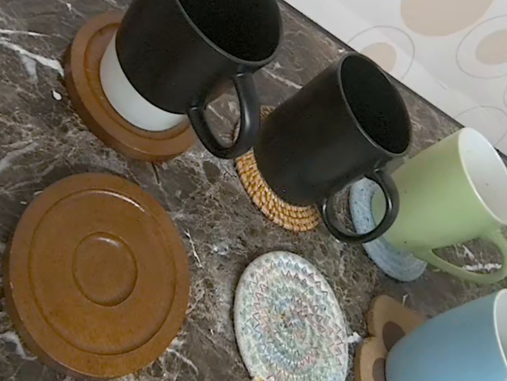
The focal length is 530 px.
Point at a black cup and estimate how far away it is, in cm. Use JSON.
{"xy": [339, 128], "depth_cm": 36.5}
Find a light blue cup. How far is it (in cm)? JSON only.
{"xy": [475, 364], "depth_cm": 34.7}
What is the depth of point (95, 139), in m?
0.344
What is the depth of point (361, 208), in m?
0.487
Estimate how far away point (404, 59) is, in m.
0.687
